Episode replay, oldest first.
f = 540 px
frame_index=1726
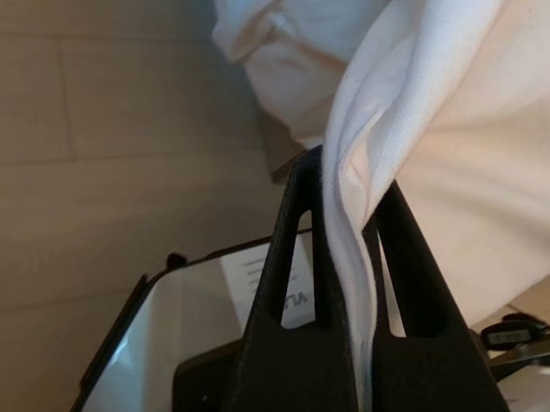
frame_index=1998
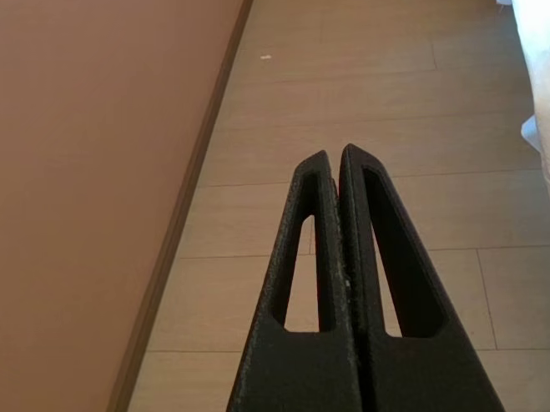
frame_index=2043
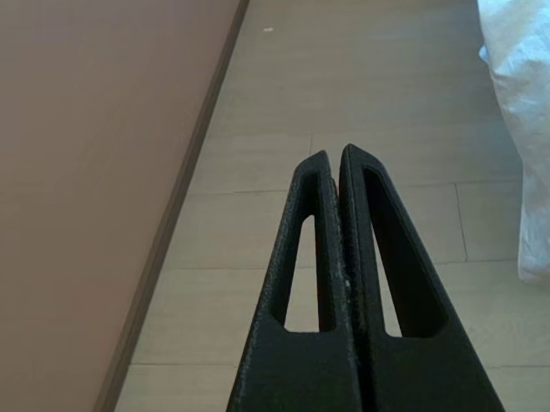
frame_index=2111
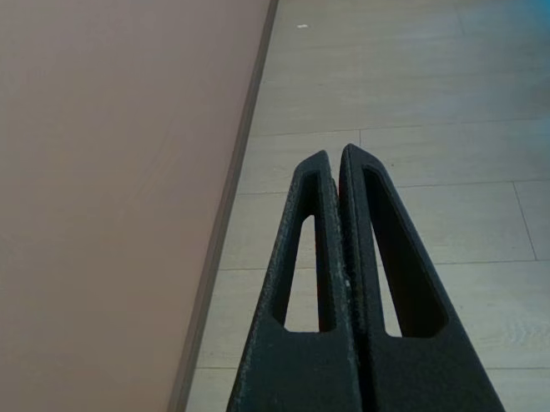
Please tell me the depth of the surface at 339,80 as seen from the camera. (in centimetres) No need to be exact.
133
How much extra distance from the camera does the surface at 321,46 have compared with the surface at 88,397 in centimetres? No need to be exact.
87
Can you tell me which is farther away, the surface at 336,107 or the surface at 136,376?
surface at 336,107
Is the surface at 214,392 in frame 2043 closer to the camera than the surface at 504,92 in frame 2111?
yes
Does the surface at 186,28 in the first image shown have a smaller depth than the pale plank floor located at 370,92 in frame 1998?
yes
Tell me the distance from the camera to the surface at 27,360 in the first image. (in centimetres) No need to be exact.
71
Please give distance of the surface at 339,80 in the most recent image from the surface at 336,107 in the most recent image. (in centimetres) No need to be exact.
11
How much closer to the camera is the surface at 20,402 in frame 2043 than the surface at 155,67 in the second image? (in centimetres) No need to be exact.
33
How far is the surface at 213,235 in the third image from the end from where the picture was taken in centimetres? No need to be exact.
105
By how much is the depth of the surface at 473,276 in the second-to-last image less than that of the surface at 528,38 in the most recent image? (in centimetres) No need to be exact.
42
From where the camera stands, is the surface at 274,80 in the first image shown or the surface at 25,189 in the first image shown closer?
surface at 274,80 in the first image shown
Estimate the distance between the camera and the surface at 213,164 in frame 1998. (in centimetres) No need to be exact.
119
